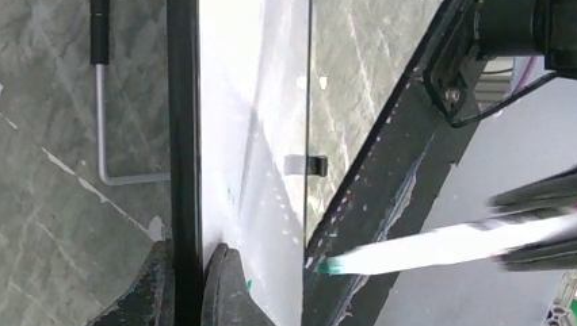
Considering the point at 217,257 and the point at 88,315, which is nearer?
the point at 217,257

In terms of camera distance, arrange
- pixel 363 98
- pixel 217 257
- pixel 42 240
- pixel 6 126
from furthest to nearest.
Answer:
pixel 363 98 > pixel 42 240 > pixel 6 126 > pixel 217 257

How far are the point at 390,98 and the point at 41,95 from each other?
32.0cm

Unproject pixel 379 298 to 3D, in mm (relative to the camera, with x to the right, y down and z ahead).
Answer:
(81, 122, 533)

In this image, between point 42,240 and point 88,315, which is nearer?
point 42,240

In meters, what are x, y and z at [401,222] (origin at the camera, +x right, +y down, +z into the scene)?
(0.101, 0.055, 0.545)

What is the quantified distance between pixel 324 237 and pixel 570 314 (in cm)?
59.5

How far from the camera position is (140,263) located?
1.146 ft

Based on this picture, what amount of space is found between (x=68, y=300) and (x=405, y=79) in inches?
13.69

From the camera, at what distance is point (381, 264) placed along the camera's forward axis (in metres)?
0.158

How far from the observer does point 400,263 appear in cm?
15.8

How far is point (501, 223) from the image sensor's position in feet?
0.525

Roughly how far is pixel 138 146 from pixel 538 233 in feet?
0.779

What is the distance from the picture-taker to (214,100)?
0.129 m

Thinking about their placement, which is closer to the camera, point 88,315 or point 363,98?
point 88,315

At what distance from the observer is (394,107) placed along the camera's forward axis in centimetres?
52.1

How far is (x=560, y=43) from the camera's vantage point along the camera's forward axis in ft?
1.690

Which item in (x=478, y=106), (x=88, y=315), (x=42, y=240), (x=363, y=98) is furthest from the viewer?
(x=478, y=106)

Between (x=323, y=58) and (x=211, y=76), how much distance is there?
1.087 ft

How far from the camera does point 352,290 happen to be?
503mm

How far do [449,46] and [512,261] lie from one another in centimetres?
42.4

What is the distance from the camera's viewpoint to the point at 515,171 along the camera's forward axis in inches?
28.10

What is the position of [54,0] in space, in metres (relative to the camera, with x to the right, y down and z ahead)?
(-0.120, -0.084, 0.293)
